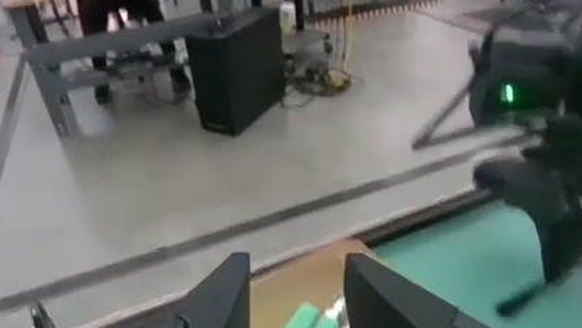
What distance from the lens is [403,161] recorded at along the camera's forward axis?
2.22 meters

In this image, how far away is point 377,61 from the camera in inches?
132.01

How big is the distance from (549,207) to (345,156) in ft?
6.22

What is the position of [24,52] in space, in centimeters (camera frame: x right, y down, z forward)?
(-146.2, -61.5, 239.7)

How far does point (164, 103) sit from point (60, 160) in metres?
0.80

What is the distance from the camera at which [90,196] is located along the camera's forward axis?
6.976 ft

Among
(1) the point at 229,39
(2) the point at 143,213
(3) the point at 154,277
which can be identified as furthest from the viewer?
(1) the point at 229,39

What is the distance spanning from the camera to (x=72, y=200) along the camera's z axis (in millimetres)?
2099

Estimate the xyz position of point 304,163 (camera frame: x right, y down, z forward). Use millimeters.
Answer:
(65, -1, 2267)

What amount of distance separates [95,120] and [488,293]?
2.84 m

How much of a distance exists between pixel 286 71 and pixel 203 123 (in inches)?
34.77

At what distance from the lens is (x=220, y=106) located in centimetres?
247.6

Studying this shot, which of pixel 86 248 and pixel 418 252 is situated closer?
pixel 418 252

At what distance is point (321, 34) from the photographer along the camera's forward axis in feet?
11.90

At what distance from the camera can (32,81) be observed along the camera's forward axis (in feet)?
11.50

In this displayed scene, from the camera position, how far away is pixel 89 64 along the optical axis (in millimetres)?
2863

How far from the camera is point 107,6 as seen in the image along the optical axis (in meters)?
2.82

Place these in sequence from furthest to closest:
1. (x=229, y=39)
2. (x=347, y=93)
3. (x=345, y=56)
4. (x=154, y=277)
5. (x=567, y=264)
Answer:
(x=345, y=56) > (x=347, y=93) > (x=229, y=39) > (x=154, y=277) > (x=567, y=264)

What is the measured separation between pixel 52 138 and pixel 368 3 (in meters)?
3.17

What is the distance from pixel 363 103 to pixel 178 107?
1169 millimetres

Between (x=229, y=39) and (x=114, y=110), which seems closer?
(x=229, y=39)

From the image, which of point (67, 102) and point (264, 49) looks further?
point (67, 102)

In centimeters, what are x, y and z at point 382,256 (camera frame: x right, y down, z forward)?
(9.9, 10.1, 49.5)
